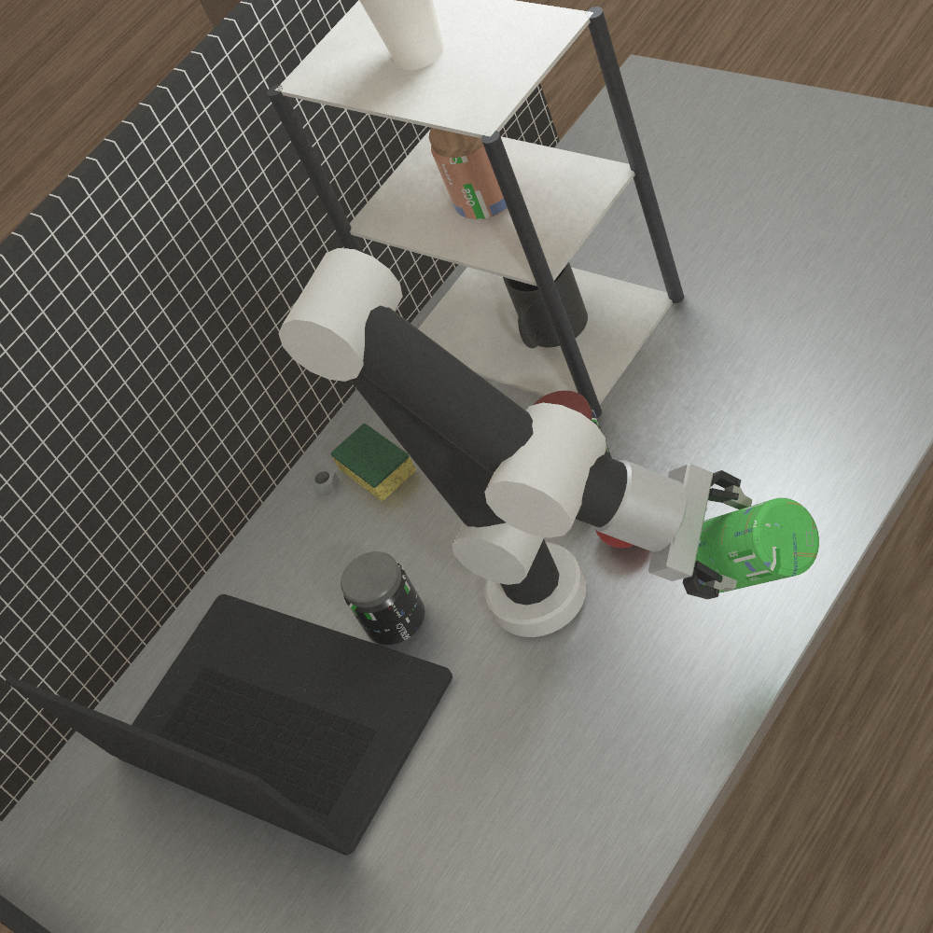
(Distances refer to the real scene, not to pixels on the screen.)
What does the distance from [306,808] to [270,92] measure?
825 mm

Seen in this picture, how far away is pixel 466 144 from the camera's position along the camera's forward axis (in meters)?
1.837

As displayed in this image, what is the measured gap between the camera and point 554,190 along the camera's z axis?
191.7 centimetres

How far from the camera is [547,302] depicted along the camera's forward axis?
71.82 inches

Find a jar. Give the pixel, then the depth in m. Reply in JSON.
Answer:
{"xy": [759, 542], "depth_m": 1.486}

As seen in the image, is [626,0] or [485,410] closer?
[485,410]

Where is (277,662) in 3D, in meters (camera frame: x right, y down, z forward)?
(-0.227, 0.236, 1.875)

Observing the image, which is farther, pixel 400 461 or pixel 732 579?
pixel 400 461

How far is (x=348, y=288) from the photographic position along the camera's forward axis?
1.483 metres

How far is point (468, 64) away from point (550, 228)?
23.2 cm

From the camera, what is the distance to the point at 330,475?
2035mm

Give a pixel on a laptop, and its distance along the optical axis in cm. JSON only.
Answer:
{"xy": [274, 720], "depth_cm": 182.2}

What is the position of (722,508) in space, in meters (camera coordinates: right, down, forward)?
(0.301, 0.049, 1.832)

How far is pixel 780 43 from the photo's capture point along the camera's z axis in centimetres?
373.5

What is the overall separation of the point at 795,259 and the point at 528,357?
0.372 meters

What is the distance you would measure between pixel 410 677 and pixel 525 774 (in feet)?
0.634

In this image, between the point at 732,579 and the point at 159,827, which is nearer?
the point at 732,579

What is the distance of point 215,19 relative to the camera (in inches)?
161.70

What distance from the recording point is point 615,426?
1.961m
